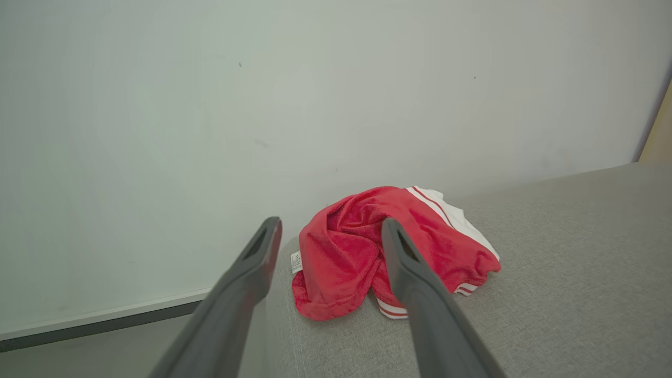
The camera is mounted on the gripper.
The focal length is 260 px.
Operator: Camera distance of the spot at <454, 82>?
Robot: Roughly 24.0 inches.
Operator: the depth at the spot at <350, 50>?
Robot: Maybe 20.7 inches.
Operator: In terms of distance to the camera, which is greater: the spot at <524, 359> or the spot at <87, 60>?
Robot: The spot at <87, 60> is farther.
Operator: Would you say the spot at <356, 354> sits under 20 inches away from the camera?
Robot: Yep.
